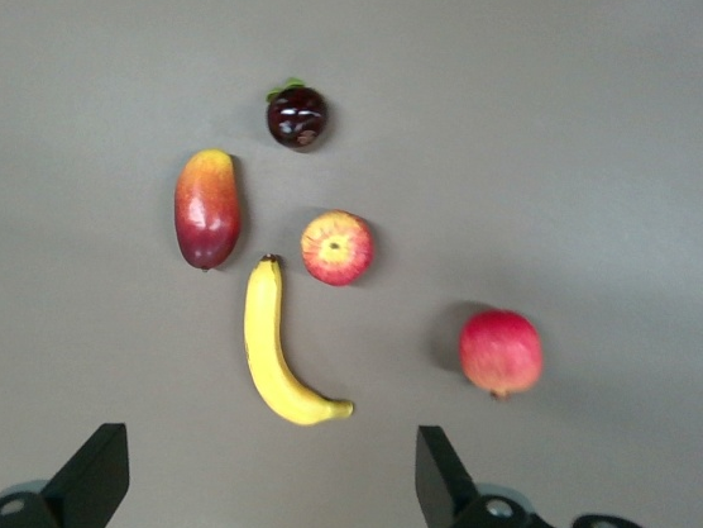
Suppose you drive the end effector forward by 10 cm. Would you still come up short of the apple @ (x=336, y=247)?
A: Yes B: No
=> A
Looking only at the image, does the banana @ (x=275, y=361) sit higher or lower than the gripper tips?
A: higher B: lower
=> A
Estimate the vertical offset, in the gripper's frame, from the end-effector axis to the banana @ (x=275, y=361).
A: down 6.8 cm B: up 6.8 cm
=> A
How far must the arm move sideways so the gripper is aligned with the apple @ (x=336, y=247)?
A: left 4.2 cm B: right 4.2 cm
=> B
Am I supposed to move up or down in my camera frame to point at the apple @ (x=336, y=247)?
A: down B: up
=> B
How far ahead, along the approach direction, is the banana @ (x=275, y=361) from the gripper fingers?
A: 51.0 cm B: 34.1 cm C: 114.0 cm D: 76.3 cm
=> B
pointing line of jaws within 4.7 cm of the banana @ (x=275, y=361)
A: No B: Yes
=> A
